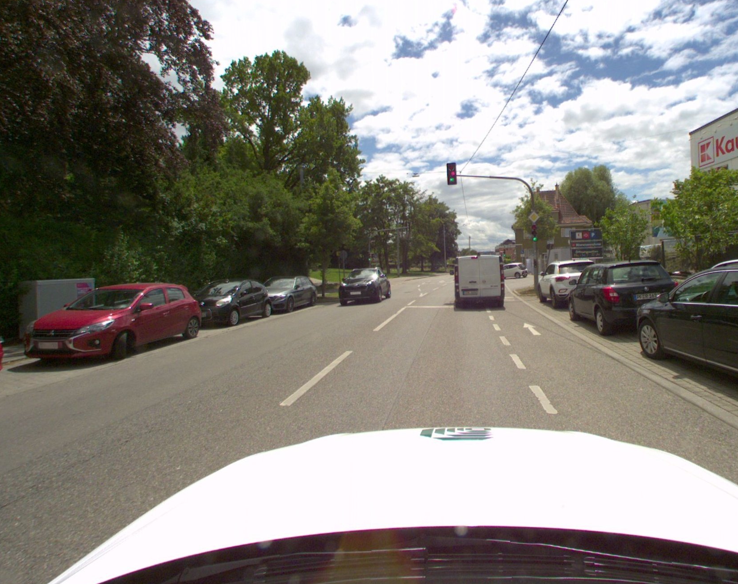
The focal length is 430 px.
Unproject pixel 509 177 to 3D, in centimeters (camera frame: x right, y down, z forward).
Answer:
(684, -547, 1984)

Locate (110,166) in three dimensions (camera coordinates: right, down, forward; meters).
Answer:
(-8.36, -4.20, 16.07)

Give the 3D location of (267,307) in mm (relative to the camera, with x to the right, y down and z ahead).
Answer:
(-3552, 531, 17072)

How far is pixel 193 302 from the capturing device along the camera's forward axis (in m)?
12.7

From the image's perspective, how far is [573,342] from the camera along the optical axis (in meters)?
7.87

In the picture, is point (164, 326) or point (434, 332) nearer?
point (434, 332)

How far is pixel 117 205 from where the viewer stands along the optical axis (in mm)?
17514

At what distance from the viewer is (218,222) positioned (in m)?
20.6

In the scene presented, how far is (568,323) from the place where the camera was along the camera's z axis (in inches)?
401

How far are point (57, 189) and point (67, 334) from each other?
496 inches

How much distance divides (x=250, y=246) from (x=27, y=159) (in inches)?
400

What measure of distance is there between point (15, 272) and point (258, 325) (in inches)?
230

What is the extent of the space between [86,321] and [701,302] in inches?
420

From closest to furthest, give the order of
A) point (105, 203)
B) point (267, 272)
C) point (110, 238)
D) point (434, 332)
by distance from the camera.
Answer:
1. point (434, 332)
2. point (110, 238)
3. point (105, 203)
4. point (267, 272)

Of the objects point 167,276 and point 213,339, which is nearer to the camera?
point 213,339

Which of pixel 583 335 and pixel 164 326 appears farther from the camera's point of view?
pixel 164 326

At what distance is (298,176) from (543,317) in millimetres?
26100

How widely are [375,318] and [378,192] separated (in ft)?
195

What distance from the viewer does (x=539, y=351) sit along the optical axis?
7.23m

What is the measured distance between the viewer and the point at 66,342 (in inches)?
375

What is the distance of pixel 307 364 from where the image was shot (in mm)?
7237

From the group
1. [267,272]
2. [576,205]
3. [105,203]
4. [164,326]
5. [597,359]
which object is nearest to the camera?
[597,359]

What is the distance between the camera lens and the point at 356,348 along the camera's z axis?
846 centimetres
